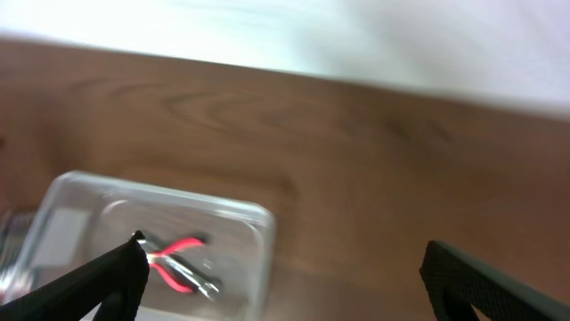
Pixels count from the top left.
[INFO] the point at <487, 88> depth from viewpoint: 49.2 centimetres
[INFO] viewer distance to the point at <83, 201>: 48.2 centimetres
[INFO] distance from camera to the point at <533, 135>: 49.5 centimetres
[INFO] closest to lens, the point at <209, 74> or the point at <339, 262>: The point at <339, 262>
[INFO] lens-to-point at <227, 251> distance: 45.9 centimetres
[INFO] the point at <355, 234> depth: 45.9 centimetres
